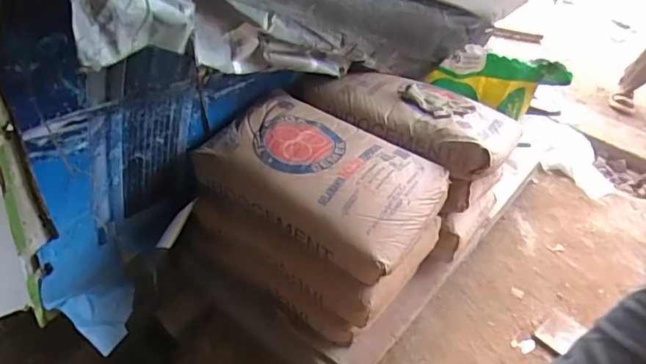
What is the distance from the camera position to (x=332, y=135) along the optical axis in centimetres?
142.8

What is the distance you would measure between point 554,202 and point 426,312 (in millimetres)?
926

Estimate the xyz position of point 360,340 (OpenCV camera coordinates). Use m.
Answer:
(0.097, 0.406, 1.359)

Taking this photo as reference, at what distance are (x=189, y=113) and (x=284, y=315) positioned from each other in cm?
58.0

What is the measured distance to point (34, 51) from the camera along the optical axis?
895mm

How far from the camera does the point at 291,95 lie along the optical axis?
1558 millimetres

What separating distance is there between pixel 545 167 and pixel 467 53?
90.1 cm

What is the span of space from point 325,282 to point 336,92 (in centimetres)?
59.2

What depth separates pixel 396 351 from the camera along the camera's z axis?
1.527 m

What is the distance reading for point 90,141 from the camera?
1.145 m

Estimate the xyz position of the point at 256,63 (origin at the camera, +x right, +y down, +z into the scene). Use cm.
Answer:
(-15.0, -26.8, 120.3)

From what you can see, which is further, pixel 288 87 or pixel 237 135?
pixel 288 87

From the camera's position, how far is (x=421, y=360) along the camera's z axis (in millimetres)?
1527

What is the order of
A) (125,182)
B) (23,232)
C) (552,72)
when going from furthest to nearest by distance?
(552,72)
(125,182)
(23,232)

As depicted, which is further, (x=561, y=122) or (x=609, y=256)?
(x=561, y=122)

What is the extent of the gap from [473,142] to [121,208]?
93.0cm

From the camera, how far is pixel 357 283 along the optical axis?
4.017ft

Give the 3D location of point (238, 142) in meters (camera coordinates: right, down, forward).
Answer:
(-0.209, -0.099, 1.323)

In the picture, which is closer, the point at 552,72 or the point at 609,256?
the point at 552,72

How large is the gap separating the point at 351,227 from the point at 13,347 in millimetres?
929

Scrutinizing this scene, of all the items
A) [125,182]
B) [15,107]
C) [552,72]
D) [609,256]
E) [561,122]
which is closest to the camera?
[15,107]

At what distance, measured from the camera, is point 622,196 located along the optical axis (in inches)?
91.91

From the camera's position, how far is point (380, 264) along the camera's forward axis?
1152 mm
